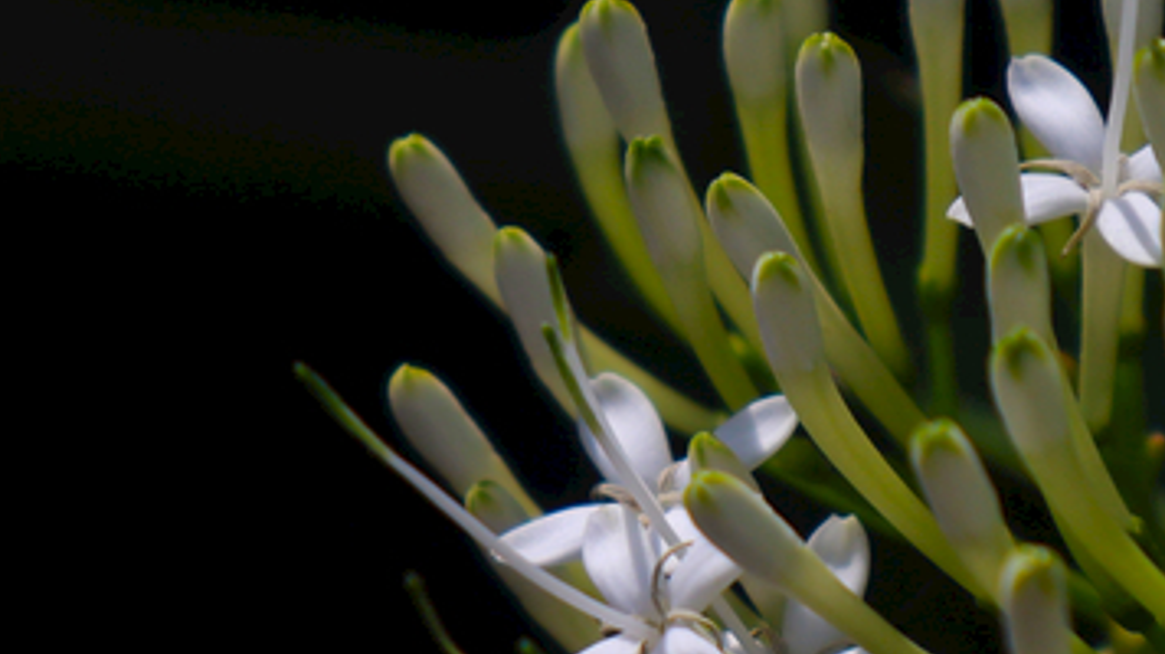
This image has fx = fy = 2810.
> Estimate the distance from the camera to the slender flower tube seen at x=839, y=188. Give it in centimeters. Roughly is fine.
12cm.
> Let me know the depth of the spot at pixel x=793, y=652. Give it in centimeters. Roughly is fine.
11cm.
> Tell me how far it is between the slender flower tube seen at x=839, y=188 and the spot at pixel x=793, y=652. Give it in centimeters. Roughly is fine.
2cm.
